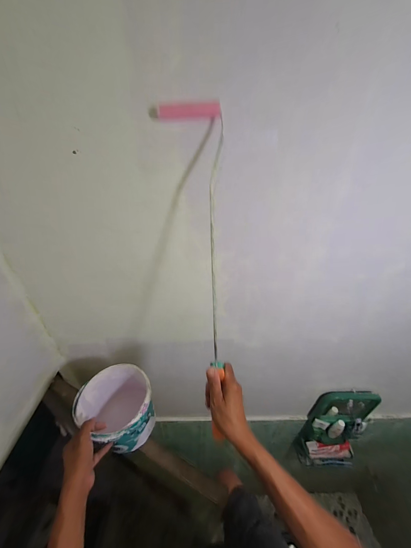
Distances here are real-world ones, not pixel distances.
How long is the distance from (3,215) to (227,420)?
629 mm

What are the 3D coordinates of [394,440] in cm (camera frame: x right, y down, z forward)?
(125.5, 110.5, 139.6)

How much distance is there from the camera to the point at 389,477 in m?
1.39

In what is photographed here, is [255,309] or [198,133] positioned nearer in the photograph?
[198,133]

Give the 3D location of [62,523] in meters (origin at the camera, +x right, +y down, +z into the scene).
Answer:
(-0.212, 0.368, 0.310)

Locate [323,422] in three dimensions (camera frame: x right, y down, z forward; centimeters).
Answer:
(55.2, 69.5, 98.5)

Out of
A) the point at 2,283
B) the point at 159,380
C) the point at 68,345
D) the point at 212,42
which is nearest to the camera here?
the point at 212,42

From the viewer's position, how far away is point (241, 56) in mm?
338

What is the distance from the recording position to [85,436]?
40.3 centimetres

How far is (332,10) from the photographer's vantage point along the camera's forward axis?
0.31 meters

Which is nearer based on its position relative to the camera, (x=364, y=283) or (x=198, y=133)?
(x=198, y=133)

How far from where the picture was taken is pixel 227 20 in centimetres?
31.0

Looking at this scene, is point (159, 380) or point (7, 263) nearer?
point (7, 263)

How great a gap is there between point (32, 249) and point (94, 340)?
33.0 cm

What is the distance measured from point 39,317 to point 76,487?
441mm

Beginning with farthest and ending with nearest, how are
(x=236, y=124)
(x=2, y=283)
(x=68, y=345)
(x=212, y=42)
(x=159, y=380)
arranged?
(x=159, y=380) → (x=68, y=345) → (x=2, y=283) → (x=236, y=124) → (x=212, y=42)

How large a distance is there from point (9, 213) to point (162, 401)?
77.8 centimetres

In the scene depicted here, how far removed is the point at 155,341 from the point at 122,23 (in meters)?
0.74

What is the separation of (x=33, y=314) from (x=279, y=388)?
0.94 m

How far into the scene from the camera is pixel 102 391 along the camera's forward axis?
57.0cm

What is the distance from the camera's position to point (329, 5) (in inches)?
12.10

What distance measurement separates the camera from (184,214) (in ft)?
1.54

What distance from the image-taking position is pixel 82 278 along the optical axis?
2.020 ft
